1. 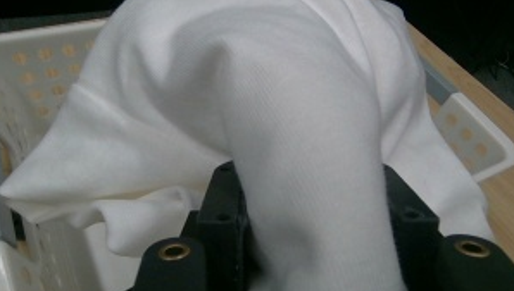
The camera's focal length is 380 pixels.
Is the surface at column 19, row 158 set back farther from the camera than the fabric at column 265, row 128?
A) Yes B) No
A
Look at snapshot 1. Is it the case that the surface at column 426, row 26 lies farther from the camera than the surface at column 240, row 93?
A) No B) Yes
B
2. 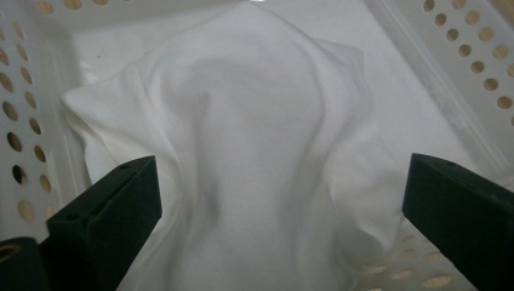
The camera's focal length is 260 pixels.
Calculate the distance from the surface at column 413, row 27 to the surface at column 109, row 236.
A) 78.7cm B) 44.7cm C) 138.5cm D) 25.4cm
D
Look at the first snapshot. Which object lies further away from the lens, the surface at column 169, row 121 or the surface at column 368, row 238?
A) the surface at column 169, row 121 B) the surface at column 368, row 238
A
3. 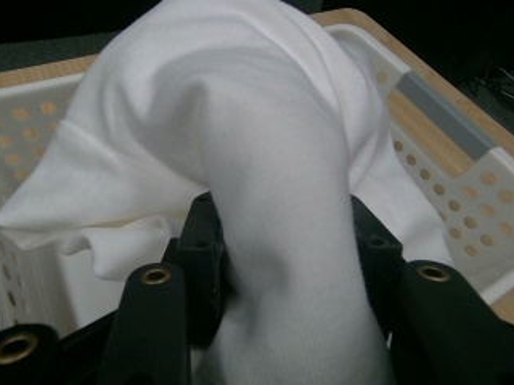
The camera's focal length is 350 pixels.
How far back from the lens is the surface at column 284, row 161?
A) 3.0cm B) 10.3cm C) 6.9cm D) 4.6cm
C
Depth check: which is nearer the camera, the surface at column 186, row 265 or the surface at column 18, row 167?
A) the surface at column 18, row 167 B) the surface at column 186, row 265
B
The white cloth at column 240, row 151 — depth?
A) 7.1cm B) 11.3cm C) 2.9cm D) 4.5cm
A
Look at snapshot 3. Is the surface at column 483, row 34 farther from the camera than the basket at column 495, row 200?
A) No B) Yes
B
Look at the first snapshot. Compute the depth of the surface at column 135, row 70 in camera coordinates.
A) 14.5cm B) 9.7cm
B
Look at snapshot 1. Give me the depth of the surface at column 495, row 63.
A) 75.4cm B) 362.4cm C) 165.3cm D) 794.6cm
C
